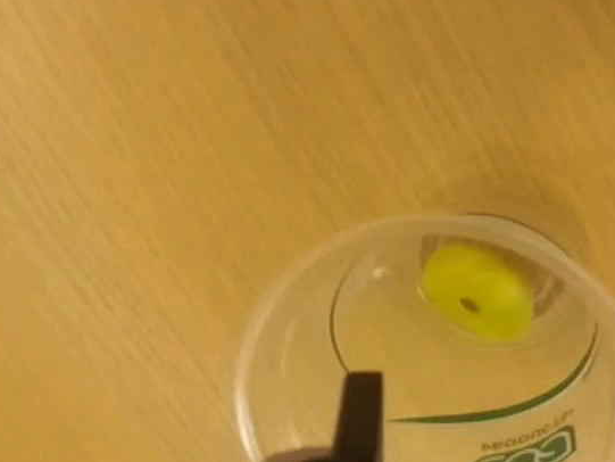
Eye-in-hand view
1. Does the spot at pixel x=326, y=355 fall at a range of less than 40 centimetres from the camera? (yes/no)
yes
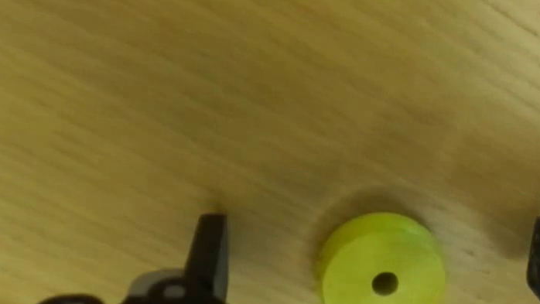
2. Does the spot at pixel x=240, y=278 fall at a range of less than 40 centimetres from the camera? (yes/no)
yes
